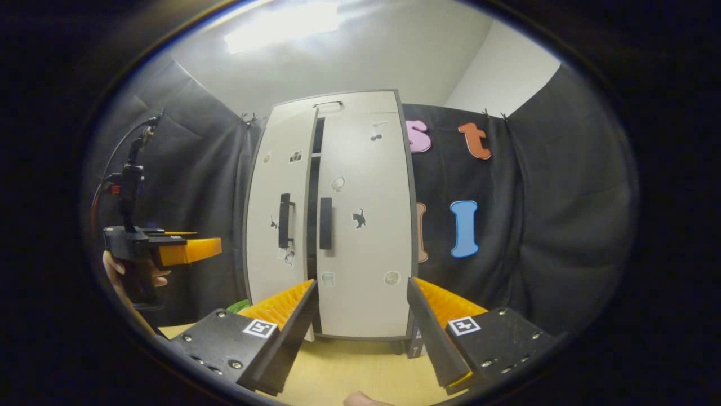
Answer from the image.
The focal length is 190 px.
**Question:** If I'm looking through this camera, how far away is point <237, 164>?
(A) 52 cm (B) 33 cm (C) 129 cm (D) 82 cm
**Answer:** D

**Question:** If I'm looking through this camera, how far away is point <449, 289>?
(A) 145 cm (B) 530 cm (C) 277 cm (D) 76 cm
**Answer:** D

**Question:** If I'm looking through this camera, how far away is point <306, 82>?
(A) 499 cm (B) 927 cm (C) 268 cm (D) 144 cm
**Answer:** D

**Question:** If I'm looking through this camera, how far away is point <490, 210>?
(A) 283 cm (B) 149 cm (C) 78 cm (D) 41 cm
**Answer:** C

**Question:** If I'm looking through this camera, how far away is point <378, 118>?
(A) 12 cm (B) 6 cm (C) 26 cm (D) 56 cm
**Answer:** D

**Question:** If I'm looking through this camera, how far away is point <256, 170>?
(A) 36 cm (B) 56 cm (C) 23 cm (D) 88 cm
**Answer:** B

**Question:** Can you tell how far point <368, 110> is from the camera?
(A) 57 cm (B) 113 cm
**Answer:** A

